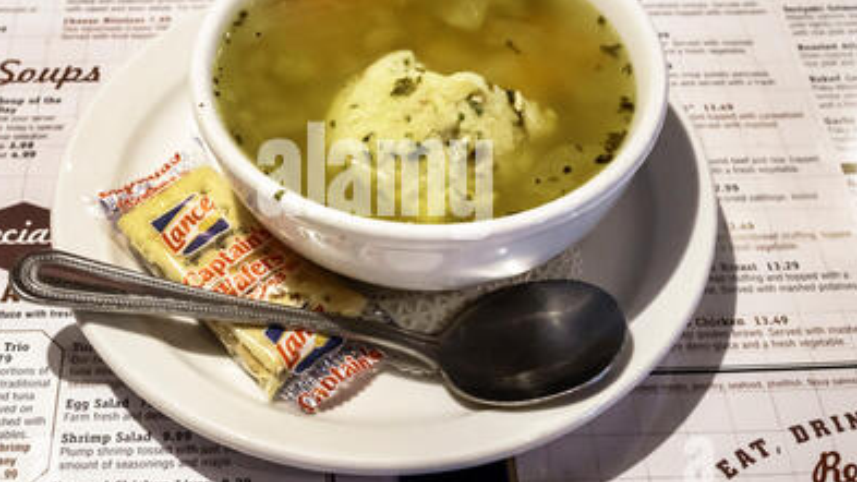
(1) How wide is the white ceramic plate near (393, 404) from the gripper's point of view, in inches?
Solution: About 6.8 in
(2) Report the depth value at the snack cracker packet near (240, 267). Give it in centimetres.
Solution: About 33.3 cm
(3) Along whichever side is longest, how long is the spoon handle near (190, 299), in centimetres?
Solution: About 11.9 cm
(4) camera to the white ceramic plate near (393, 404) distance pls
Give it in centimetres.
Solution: About 31.3 cm
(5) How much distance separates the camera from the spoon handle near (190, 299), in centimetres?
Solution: About 31.7 cm
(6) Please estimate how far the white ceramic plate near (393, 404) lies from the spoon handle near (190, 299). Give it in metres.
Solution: About 0.062 m
